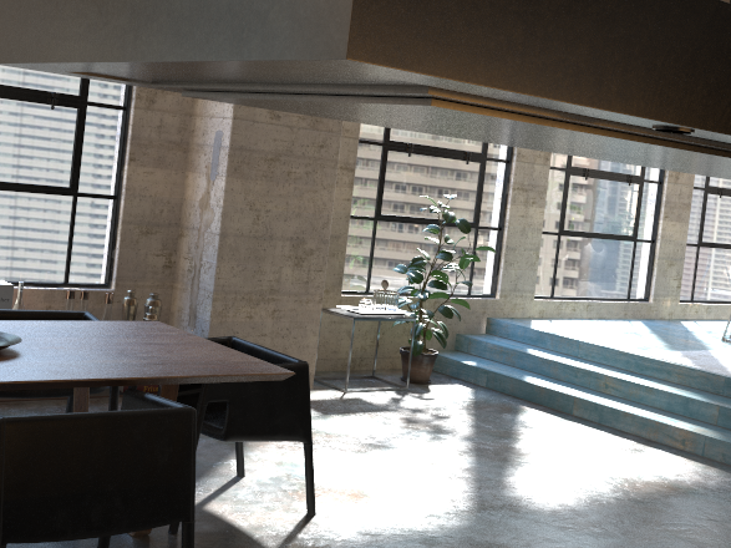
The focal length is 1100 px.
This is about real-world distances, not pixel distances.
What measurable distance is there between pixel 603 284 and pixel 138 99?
533 centimetres

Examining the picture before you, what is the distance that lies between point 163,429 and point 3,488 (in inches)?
22.3

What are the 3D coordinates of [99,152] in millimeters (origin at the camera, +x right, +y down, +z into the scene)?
(-1828, -841, 7759)

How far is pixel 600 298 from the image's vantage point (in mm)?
11049

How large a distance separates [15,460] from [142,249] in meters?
4.41

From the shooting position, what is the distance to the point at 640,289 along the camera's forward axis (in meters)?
11.4

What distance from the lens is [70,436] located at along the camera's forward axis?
3.77 m

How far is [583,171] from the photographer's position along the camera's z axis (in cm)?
1066

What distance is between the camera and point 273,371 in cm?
476

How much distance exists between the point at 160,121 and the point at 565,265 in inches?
178

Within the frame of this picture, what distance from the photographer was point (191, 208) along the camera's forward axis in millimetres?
8008

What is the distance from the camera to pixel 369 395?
8.28 m

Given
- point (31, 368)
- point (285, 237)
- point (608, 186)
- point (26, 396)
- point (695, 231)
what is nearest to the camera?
point (31, 368)

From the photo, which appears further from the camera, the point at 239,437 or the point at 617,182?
the point at 617,182

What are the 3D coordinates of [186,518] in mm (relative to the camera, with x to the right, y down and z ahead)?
(-625, 858, 4003)

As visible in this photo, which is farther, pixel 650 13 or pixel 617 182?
pixel 617 182

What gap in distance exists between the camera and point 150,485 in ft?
12.9

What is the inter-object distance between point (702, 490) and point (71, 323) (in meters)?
3.71

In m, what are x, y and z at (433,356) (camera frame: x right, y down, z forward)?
(0.55, 0.66, 8.92)

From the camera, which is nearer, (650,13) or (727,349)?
(650,13)

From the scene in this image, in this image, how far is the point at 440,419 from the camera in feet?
25.3

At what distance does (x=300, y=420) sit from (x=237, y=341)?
2.15 ft

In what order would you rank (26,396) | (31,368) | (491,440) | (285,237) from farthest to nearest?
(285,237), (491,440), (26,396), (31,368)
